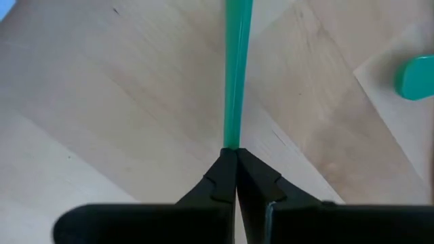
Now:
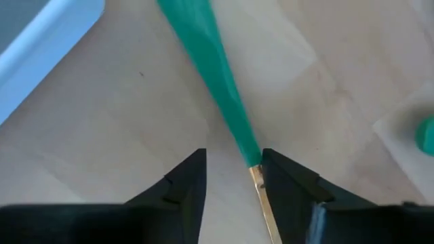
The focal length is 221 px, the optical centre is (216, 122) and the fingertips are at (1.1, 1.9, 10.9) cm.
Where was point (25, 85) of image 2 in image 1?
out of view
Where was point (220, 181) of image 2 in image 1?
[196, 126]
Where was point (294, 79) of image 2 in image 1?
[276, 20]
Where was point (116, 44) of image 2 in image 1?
out of view
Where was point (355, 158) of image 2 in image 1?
[335, 104]
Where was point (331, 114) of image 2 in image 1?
[313, 57]
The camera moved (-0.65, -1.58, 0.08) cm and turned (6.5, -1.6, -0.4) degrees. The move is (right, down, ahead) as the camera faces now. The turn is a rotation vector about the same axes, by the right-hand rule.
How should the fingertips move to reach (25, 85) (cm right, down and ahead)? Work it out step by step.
Match in image 1: out of view, so can't triangulate
Depth by eye ≈ 9.1 cm
Right of the camera ≈ -8.0 cm
Down from the camera ≈ -1.6 cm
From the fingertips = (right, down, depth) − fingertips = (-8.0, -1.6, 9.1) − (1.1, 1.9, 10.9) = (-9.1, -3.5, -1.8) cm
If I closed now, would that point be between the fingertips? no
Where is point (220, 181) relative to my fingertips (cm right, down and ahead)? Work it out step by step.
Match in image 1: (196, 126)
Lens distortion: small
Without the rotation = (196, 126) rotated by (-6.5, 1.6, 0.4) degrees = (202, 151)
Disparity in y = 151 − 181 = -30 px
Pixels from centre = 151 − 122 = 29 px
Depth = (focal length × move down − pixels from centre × move ahead) ÷ disparity = (221 × (-1.58) − 29 × 0.08) ÷ (-30) = (-349.18 − 2.32) ÷ (-30) = -351.5 ÷ (-30) = 11.7 cm
Right of the camera = (x − centre x) × depth ÷ focal length = (220 − 216) × 11.7 ÷ 221 = 0.2 cm
Down from the camera = (y − centre y) × depth ÷ focal length = (181 − 122) × 11.7 ÷ 221 = 3.1 cm
From the fingertips = (right, down, depth) − fingertips = (0.2, 3.1, 11.7) − (1.1, 1.9, 10.9) = (-0.9, 1.2, 0.8) cm
If I closed now, would that point be between the fingertips? maybe
